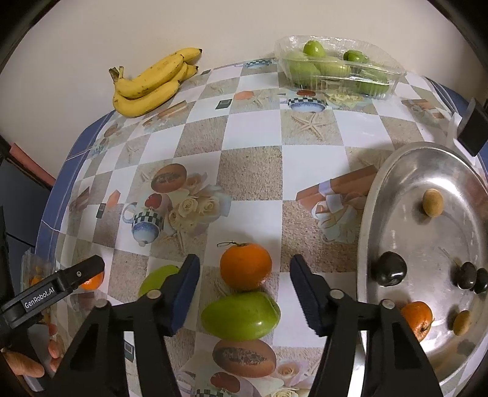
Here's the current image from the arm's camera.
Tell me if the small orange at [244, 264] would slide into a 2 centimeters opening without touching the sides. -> No
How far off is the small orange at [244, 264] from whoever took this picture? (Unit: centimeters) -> 11.6 centimeters
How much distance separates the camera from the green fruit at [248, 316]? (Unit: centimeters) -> 10.2 centimeters
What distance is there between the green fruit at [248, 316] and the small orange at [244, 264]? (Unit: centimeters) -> 3.4 centimeters
